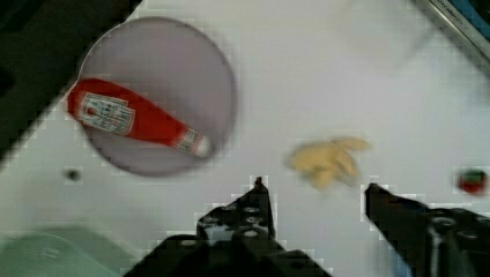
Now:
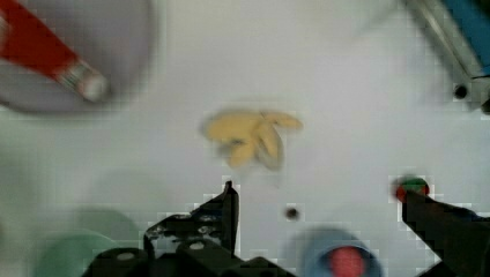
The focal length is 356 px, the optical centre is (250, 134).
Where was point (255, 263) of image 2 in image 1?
on the gripper
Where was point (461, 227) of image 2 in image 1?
on the gripper
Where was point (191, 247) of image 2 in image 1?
on the gripper
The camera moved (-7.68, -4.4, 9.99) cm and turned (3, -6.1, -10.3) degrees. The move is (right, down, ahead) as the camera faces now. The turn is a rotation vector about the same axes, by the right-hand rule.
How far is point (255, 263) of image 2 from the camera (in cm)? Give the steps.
Match in image 1: it moves with the camera, so can't triangulate
Estimated depth ≈ 8.6 cm
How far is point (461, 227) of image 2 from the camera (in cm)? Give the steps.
Match in image 1: it moves with the camera, so can't triangulate
Estimated depth ≈ 12.6 cm
